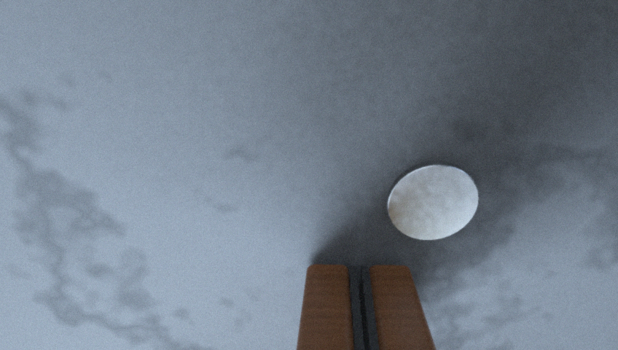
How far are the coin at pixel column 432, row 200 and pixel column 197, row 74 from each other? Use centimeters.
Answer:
I'd say 5.2cm.
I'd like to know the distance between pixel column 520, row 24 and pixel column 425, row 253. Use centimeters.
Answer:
They're about 5.2cm apart.
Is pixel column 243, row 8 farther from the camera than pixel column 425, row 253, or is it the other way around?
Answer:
pixel column 425, row 253
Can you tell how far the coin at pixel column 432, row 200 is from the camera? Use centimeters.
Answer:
11.3cm, roughly.
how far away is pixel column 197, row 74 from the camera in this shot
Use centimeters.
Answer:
The depth is 10.0cm.
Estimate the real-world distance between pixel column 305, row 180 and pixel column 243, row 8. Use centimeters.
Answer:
I'd say 3.6cm.
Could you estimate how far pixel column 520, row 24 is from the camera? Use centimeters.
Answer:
Somewhere near 9.7cm.
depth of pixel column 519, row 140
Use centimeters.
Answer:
Looks like 10.8cm.
